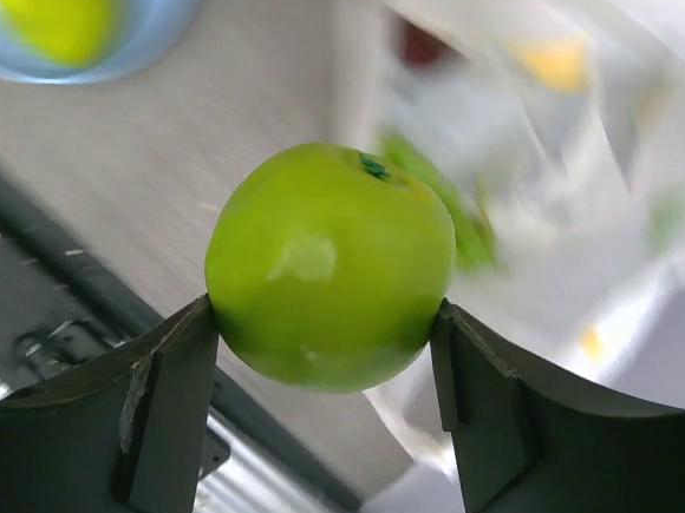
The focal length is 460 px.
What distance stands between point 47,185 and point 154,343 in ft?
1.055

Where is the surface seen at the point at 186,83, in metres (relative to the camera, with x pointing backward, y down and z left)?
(-0.344, -0.130, 0.117)

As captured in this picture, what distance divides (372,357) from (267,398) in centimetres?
34.9

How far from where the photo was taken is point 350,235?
0.115 metres

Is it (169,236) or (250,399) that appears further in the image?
(250,399)

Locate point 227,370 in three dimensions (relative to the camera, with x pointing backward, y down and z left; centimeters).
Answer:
(-43.0, 10.7, 10.8)

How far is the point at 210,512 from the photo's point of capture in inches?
18.81

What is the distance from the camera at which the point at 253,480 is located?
0.476 meters

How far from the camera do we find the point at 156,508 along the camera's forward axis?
9.5 centimetres

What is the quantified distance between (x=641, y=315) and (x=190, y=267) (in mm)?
325

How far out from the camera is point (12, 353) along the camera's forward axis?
38.9 centimetres

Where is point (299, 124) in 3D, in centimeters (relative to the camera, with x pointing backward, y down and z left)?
(-36.6, -10.5, 3.4)

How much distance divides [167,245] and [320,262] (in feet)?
0.995

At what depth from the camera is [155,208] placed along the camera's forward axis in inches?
14.61

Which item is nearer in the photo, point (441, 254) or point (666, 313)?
point (441, 254)

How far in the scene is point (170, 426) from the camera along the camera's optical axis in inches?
4.03

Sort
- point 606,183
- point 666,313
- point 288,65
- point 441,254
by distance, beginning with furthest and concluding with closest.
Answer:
point 666,313
point 606,183
point 288,65
point 441,254

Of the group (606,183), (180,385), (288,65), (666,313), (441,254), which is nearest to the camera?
(180,385)

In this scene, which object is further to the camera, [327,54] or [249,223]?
[327,54]

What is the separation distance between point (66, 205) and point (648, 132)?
50.1 cm

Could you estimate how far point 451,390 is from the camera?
0.133 m

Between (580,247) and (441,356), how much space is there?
347 millimetres

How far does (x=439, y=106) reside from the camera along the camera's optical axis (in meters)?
0.379
